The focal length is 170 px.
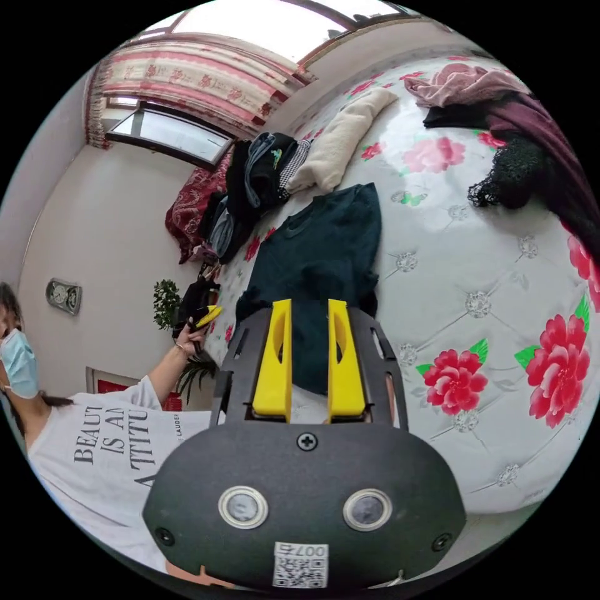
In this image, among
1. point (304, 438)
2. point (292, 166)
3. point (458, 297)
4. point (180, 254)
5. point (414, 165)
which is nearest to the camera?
point (304, 438)

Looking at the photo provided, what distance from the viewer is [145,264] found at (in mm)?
1565

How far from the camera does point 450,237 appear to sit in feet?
0.685

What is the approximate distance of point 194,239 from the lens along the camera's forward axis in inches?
62.95

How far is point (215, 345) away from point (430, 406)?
1.014m

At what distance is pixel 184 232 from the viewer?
1.511 m

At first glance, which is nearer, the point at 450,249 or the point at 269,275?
the point at 450,249

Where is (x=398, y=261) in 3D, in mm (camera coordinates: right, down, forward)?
(171, -78, 276)

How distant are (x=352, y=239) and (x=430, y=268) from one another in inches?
6.91

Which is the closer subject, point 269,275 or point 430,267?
point 430,267

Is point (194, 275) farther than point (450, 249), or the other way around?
point (194, 275)

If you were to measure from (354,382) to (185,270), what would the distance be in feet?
7.573

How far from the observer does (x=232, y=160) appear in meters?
0.575

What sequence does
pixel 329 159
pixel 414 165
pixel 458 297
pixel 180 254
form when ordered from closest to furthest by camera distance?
1. pixel 458 297
2. pixel 414 165
3. pixel 329 159
4. pixel 180 254

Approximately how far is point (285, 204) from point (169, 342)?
2.005m

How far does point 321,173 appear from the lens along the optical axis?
17.41 inches

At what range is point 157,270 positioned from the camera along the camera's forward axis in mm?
1653

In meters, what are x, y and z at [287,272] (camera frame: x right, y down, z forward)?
(-0.042, -0.101, 0.521)

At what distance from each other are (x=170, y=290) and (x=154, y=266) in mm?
757

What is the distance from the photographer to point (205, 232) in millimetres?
1044

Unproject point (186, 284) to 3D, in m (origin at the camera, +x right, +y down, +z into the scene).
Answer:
(-1.373, -0.254, 1.837)

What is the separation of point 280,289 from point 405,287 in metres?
0.344

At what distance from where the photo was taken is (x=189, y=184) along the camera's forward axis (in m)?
1.434
